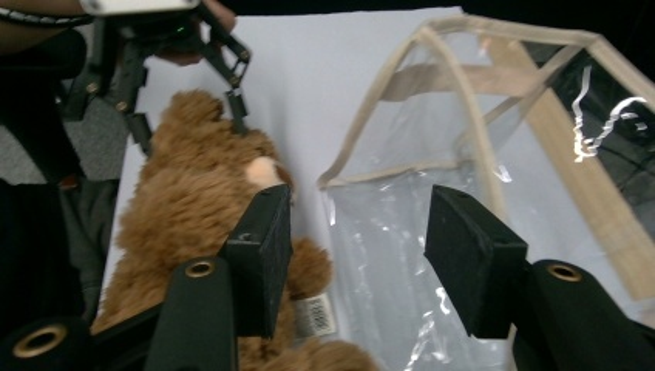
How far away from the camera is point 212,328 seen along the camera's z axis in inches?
2.05

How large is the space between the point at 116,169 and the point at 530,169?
118.9 cm

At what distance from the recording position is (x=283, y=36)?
0.497 meters

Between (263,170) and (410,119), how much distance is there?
9.80 inches

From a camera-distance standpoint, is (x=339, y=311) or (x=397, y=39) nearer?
(x=339, y=311)

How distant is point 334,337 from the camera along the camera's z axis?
29.6 cm

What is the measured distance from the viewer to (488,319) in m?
0.073

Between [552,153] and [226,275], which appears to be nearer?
[226,275]

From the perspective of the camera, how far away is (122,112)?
0.251m

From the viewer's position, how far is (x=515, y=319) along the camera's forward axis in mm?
70

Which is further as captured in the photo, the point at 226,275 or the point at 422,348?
the point at 422,348

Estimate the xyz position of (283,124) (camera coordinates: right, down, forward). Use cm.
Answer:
(-5.4, -7.5, 41.4)

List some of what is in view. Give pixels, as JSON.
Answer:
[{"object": "clear bag", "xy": [465, 155]}]

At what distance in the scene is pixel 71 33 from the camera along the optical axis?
0.421 meters

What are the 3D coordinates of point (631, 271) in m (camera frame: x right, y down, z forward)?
(0.323, 0.091, 0.355)

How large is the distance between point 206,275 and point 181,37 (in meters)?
0.249

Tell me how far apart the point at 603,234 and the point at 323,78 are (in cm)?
38.3

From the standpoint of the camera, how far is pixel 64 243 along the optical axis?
0.406 metres
